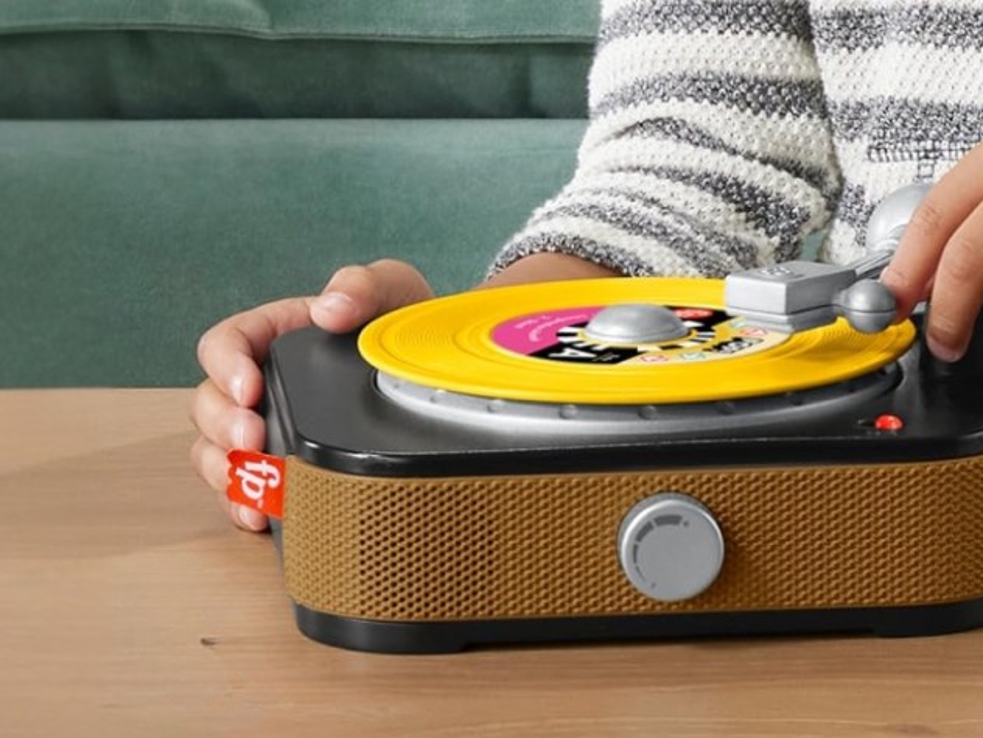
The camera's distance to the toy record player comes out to 785mm.
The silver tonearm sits 854mm from the camera.
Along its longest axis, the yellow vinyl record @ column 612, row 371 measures 157mm.
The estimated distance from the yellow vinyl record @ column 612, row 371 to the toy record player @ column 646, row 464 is 56mm.
